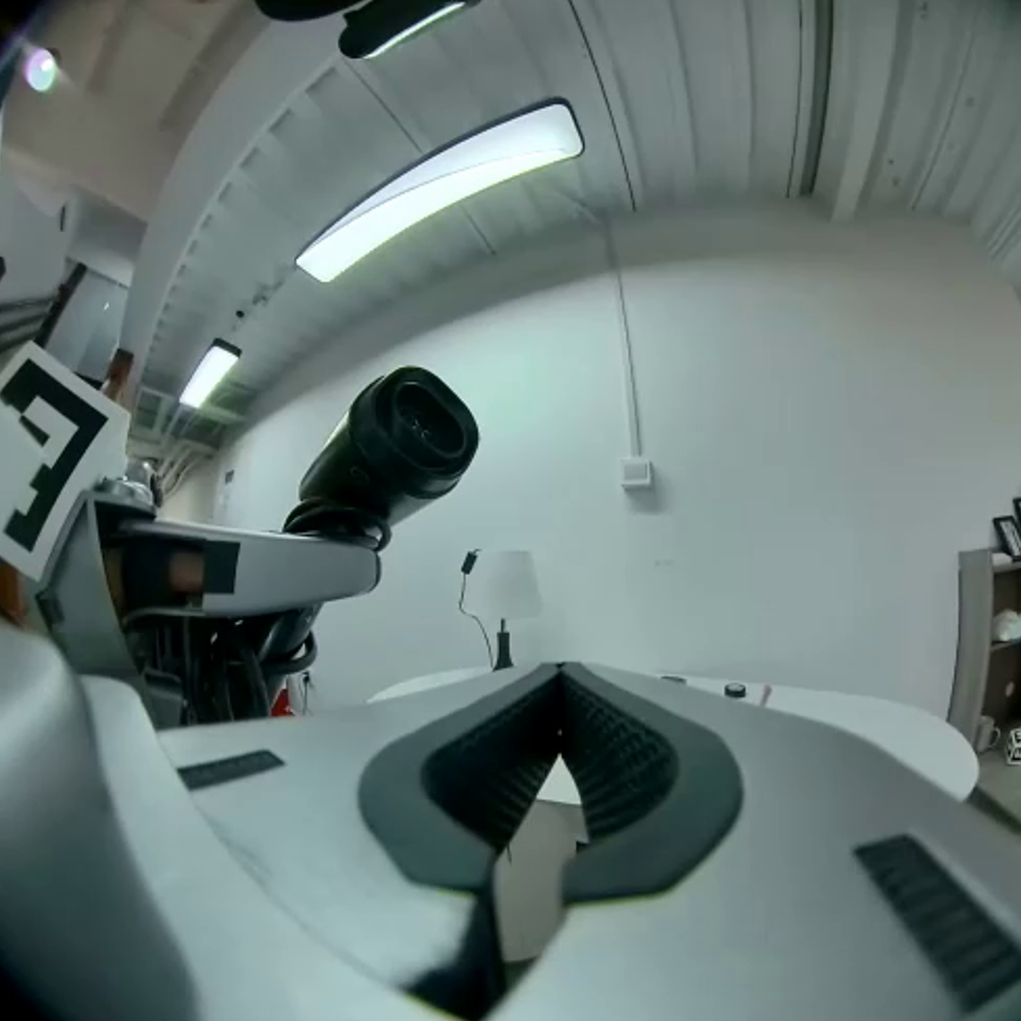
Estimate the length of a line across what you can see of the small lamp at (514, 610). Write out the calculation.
Physical size ≈ 17.5 cm
Opposite edges: (470, 610), (539, 610)
Apparent size = 539 - 470 = 69 px
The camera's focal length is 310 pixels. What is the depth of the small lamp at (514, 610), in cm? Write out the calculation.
Depth = focal length × physical size / apparent size = 310 × 17.5 / 69 = 78.6 cm
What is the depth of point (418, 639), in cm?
111.5
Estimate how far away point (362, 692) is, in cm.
119.5
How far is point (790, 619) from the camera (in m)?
0.70
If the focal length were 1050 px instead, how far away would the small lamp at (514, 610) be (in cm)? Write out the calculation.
Depth = focal length × physical size / apparent size = 1050 × 17.5 / 69 = 266.3 cm
